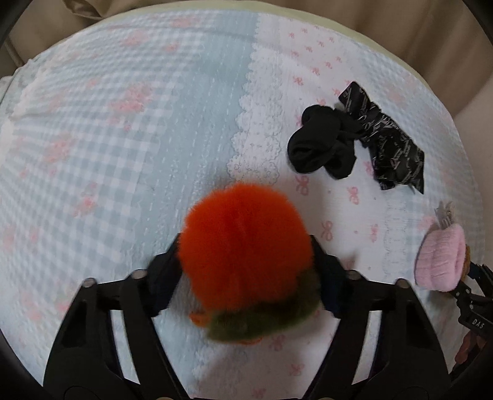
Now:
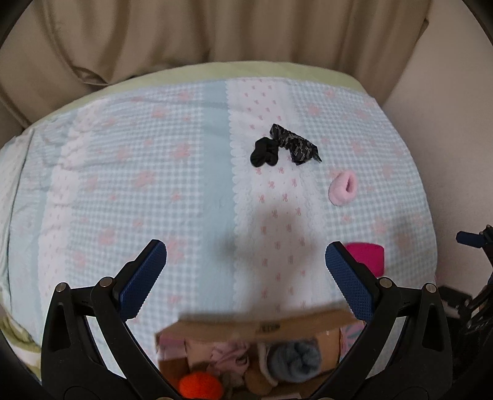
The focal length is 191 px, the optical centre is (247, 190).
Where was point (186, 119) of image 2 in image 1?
[170, 49]
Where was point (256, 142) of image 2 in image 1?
[306, 111]
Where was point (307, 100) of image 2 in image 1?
[386, 78]
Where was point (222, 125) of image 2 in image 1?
[234, 62]
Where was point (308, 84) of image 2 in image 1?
[382, 60]
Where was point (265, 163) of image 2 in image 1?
[322, 168]
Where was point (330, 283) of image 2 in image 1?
out of view
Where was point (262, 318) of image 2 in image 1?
out of view
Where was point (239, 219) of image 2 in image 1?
hidden
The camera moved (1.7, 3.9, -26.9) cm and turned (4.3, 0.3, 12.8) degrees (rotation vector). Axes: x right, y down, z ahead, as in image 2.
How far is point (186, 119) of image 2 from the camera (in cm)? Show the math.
Match in image 1: (170, 49)
Lens distortion: too large to triangulate
Estimated depth ≈ 47.1 cm
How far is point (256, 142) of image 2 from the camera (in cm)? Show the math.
Match in image 1: (306, 111)
Lens distortion: too large to triangulate
Estimated depth ≈ 43.2 cm
